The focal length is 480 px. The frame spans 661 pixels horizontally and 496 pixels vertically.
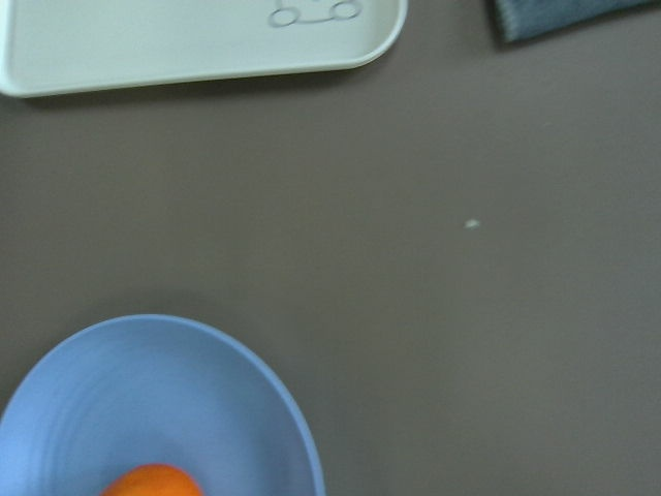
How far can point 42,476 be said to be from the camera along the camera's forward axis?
1.022 feet

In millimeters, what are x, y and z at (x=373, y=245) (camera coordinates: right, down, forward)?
(26, -1, 294)

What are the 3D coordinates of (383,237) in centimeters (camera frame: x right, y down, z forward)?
(3.2, -0.6, 29.3)

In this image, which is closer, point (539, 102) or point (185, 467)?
point (539, 102)

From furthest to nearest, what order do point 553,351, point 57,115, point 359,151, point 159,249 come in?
point 57,115 > point 159,249 > point 359,151 > point 553,351

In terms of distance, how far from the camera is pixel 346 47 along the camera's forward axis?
30.1 cm

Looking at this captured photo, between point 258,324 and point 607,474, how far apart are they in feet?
0.71

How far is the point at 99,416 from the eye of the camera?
316mm

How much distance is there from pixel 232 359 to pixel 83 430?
11.8 centimetres

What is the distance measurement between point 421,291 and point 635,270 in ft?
0.39

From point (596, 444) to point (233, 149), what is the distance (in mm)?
278

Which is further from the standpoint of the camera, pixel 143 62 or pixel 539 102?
pixel 143 62

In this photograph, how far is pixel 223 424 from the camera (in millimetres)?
301

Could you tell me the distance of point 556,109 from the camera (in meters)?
0.28

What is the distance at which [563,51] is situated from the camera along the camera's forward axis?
28.0 cm

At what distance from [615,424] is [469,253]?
0.397 ft

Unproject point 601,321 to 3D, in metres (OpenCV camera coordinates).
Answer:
(0.151, 0.042, 0.266)

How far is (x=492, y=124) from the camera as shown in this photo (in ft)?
0.93

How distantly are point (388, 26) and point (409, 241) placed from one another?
0.439ft

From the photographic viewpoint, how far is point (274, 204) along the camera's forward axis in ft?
1.01

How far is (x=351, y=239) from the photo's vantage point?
29.6 cm

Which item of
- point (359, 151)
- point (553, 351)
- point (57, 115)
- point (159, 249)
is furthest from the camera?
point (57, 115)
